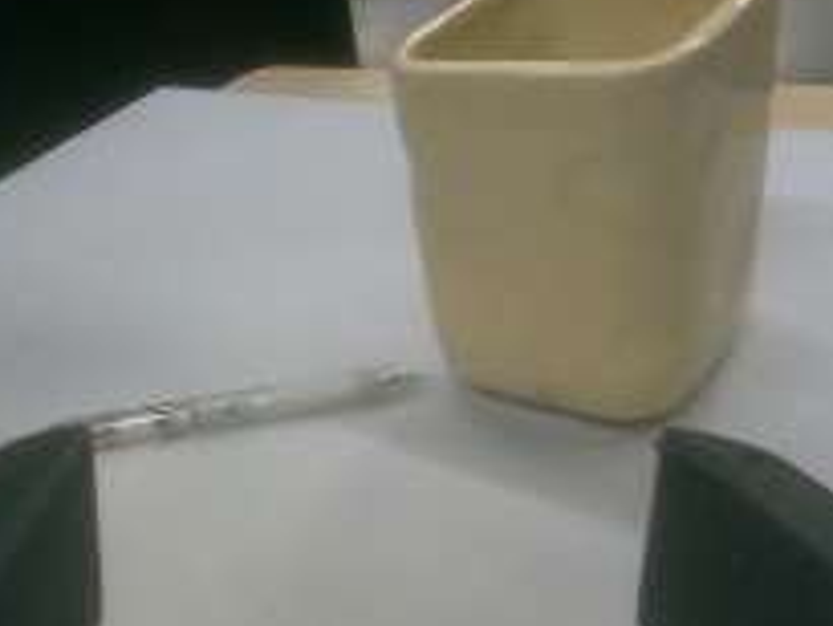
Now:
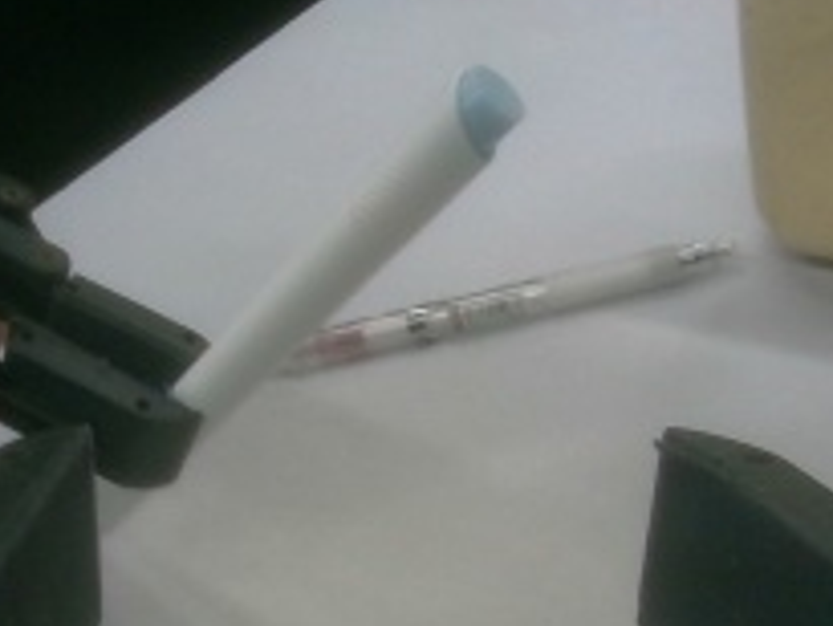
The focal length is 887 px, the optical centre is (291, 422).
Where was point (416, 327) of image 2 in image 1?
[161, 423]
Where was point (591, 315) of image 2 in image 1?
[308, 422]
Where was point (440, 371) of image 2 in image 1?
[178, 465]
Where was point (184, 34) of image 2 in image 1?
[29, 98]
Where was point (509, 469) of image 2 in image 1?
[218, 557]
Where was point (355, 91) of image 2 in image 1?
[155, 191]
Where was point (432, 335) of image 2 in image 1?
[175, 431]
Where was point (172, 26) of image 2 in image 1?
[17, 89]
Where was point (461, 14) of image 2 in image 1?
[257, 130]
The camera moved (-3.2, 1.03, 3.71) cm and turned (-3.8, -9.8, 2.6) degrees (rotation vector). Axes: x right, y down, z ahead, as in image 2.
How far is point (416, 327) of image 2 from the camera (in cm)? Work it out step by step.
Match in image 1: (161, 423)
Lens distortion: small
With the camera's turn undone = (161, 423) rotated by (3.8, 9.8, -2.6) degrees = (312, 367)
Disparity in x = 312 − 416 = -104 px
Pixels from centre = 312 − 291 = 21 px
Depth = (focal length × move right − pixels from centre × move ahead) ÷ disparity = (887 × (-3.2) − 21 × 3.71) ÷ (-104) = (-2838.4 − 77.91) ÷ (-104) = -2916.31 ÷ (-104) = 28.0 cm
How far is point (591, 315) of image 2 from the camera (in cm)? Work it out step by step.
Match in image 1: (308, 422)
Lens distortion: small
With the camera's turn undone = (308, 422) rotated by (3.8, 9.8, -2.6) degrees = (461, 358)
Disparity in x = 461 − 591 = -130 px
Pixels from centre = 461 − 291 = 170 px
Depth = (focal length × move right − pixels from centre × move ahead) ÷ disparity = (887 × (-3.2) − 170 × 3.71) ÷ (-130) = (-2838.4 − 630.7) ÷ (-130) = -3469.1 ÷ (-130) = 26.7 cm
